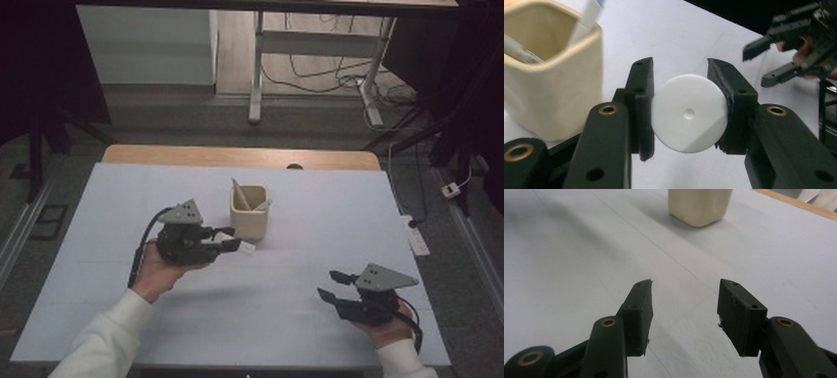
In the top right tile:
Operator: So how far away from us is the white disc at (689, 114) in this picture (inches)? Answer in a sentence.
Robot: In camera coordinates, the white disc at (689, 114) has a depth of 3.5 in.
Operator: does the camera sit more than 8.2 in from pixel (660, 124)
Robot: no
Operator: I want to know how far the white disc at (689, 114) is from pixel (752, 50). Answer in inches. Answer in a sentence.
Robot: The distance separating the white disc at (689, 114) and pixel (752, 50) is roughly 9.0 in.
